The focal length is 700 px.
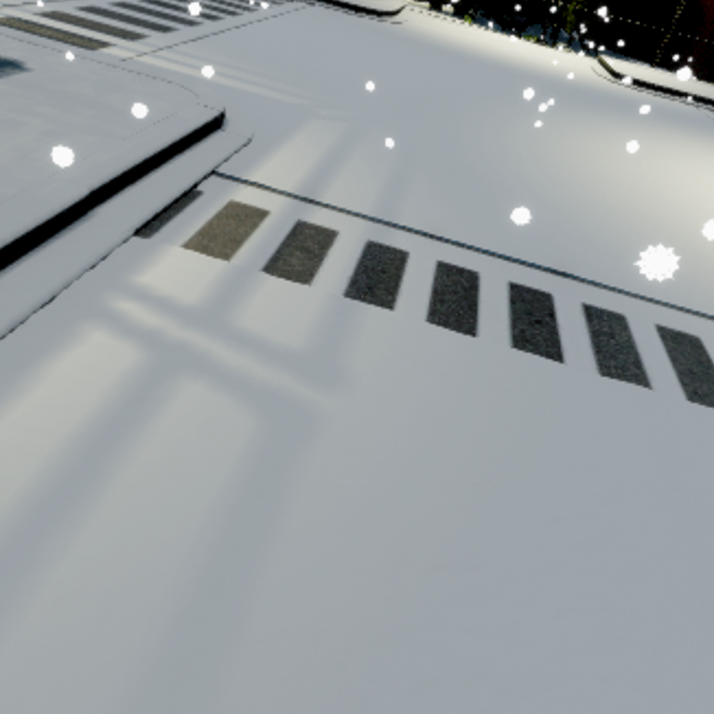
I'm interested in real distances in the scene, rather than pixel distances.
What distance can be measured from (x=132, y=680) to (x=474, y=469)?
89.5 inches

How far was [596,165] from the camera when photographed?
11951 millimetres

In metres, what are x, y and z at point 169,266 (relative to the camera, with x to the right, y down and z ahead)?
(-1.46, -0.71, 5.34)

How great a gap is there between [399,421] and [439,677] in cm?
172

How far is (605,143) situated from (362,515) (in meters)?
12.2

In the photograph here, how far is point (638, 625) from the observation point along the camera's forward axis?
350cm

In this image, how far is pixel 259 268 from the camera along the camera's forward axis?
5751mm

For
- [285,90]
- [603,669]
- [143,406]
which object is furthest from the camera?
[285,90]

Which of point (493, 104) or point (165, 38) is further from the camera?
point (493, 104)

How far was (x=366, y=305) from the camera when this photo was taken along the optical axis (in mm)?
5590

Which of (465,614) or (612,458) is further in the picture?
(612,458)

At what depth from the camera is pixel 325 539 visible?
3400mm

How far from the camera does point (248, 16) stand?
17.1m

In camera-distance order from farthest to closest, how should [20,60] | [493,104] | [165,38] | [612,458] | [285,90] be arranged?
[493,104], [165,38], [285,90], [20,60], [612,458]

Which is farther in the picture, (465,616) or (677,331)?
(677,331)

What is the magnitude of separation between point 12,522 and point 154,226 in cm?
347

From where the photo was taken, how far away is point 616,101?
19.0 metres

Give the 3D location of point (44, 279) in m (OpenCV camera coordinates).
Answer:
(-2.11, -0.52, 4.57)

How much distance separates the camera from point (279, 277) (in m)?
5.71

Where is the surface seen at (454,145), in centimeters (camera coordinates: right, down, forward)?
(145, -322, 1079)

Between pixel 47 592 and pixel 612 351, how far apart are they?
4.85m

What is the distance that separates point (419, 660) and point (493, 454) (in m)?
1.62

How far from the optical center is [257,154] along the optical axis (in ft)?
26.8
